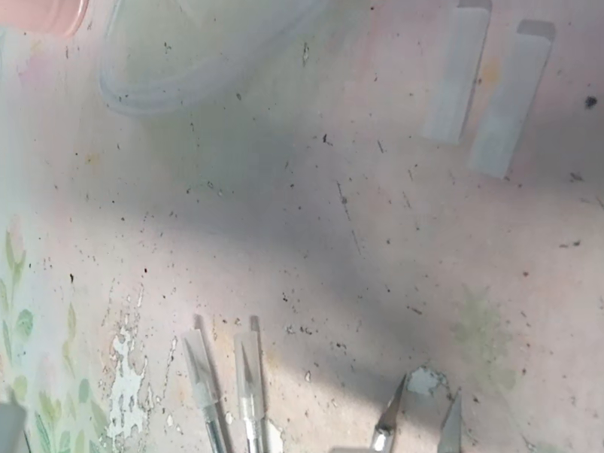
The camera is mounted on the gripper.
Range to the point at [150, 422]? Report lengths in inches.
13.4 inches.
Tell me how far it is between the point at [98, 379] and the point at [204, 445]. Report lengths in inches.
5.5 inches.
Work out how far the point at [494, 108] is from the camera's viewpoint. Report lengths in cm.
16.9 centimetres.
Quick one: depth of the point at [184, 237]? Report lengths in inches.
11.7 inches.
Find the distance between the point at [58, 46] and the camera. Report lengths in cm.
39.9 centimetres.
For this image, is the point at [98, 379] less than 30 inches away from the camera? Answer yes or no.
Yes.
